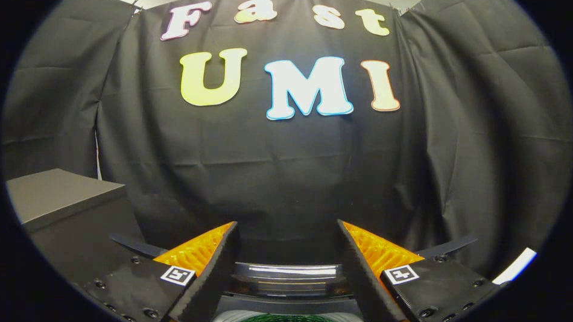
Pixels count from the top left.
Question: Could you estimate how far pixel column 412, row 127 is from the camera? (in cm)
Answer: 76.6 cm.

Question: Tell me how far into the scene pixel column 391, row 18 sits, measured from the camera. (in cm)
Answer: 77.0 cm.

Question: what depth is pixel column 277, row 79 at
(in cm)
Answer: 74.5 cm.

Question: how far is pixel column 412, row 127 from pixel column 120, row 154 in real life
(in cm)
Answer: 136.4 cm.

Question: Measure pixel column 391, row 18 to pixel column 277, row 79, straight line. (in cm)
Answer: 92.5 cm.

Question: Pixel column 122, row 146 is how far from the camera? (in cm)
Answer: 67.8 cm.

